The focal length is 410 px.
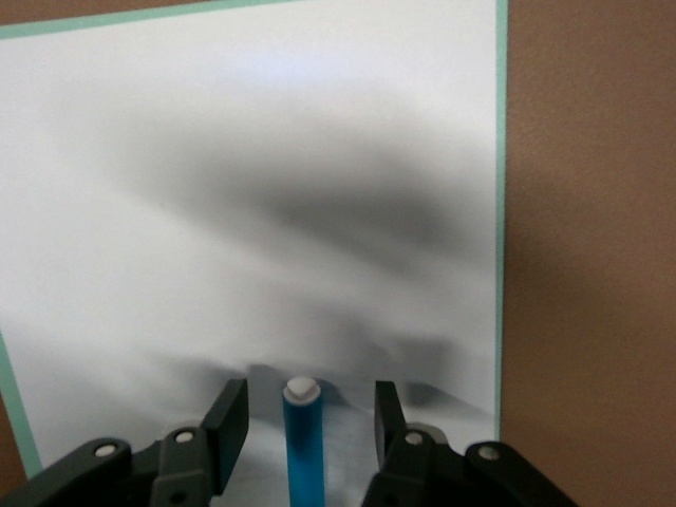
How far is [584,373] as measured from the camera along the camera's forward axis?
0.17m

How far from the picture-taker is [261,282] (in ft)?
0.54

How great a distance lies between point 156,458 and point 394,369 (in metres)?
0.09

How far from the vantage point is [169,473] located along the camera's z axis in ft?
0.33

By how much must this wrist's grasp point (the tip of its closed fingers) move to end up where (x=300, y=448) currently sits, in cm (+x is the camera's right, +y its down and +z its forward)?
(-0.6, 2.0, 0.3)

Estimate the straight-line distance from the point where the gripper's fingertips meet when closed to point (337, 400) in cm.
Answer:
1.4

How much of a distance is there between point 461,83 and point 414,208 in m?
0.05

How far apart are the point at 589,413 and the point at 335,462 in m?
0.11

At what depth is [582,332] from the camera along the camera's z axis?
6.32 inches

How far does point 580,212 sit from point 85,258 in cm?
19.5

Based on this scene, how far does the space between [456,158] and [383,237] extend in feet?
0.13

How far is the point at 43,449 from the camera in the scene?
19.2cm

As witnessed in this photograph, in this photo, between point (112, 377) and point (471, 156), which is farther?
point (112, 377)

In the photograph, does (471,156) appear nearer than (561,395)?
Yes

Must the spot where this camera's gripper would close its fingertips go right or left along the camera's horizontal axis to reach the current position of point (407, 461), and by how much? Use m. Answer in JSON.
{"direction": "right", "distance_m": 0.028}

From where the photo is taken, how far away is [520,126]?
14.4cm

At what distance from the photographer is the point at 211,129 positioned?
0.494ft

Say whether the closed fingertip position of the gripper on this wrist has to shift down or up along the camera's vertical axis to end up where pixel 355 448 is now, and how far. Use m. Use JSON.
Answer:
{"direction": "down", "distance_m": 0.025}

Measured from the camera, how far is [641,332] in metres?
0.16

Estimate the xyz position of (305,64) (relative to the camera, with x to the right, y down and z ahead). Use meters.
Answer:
(-0.012, -0.067, 0.143)

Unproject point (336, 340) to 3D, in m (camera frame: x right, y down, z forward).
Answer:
(-0.002, 0.035, 0.167)

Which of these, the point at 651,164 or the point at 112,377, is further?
the point at 112,377

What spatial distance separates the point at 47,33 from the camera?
147 mm

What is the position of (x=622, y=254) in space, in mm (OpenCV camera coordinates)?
(106, 0, 152)

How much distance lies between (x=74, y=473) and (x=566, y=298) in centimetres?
16.8
